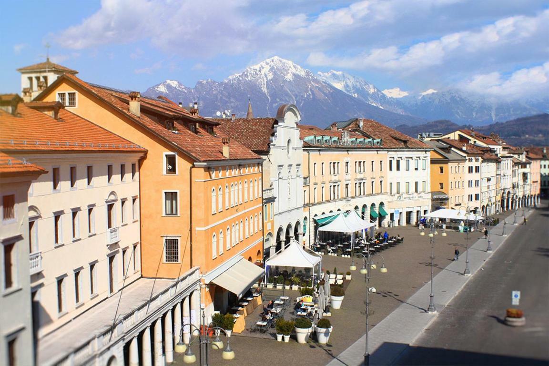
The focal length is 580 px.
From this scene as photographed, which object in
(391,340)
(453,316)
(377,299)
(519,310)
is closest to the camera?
(519,310)

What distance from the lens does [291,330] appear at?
3212cm

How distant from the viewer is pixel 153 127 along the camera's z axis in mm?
33625

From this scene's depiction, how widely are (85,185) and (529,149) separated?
63.1 feet

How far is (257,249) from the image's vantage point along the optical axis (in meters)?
46.9

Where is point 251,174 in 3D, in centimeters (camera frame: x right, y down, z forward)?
(-175, -68, 4434)

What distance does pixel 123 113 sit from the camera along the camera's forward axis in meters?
32.4

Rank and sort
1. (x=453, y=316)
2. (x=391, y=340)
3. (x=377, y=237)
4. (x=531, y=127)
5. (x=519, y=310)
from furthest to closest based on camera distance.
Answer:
(x=377, y=237)
(x=391, y=340)
(x=453, y=316)
(x=531, y=127)
(x=519, y=310)

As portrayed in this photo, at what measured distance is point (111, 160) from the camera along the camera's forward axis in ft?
98.0

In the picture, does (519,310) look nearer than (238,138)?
Yes

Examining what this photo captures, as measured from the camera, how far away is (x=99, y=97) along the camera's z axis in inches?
1266

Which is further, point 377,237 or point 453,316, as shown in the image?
point 377,237

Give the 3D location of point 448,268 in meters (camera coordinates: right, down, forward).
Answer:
(16.34, 8.00, 54.09)

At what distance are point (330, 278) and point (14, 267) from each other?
36.5m

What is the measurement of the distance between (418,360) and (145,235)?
23.5 meters

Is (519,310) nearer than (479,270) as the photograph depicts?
Yes

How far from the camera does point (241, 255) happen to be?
136 feet

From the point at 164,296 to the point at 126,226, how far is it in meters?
5.73

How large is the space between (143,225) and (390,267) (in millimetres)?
27929

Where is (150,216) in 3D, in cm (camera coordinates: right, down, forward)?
(-731, 196, 3397)

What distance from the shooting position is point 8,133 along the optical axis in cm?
1169

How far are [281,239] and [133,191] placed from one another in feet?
77.1

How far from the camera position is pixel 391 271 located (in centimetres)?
5184
